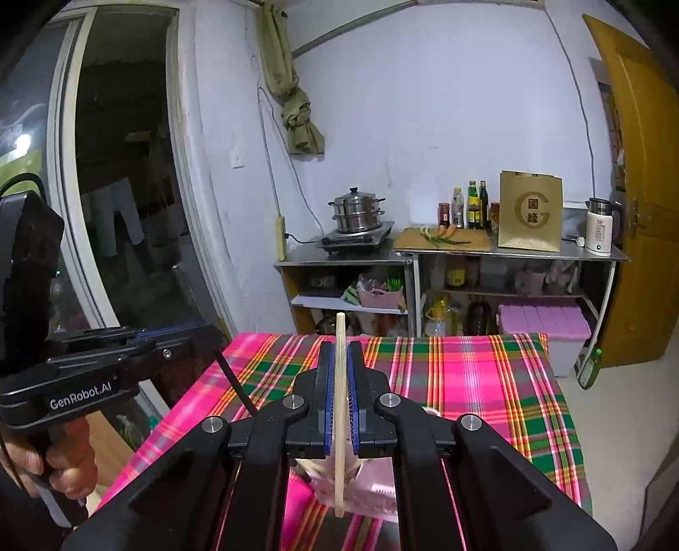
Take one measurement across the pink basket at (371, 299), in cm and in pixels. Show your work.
True size ~ 20.9 cm
Edges: (359, 299), (401, 298)
Size in pixels = sqrt((401 - 359)**2 + (299 - 298)**2) = 42 px
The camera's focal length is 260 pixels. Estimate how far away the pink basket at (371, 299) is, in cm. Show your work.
Distance from the camera = focal length * true size / size in pixels = 260 * 20.9 / 42 = 129.4 cm
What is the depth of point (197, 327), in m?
0.14
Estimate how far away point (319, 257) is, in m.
1.33
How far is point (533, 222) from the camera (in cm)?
80.6
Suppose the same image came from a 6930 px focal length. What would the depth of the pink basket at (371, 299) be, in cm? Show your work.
Distance from the camera = focal length * true size / size in pixels = 6930 * 20.9 / 42 = 3448.5 cm
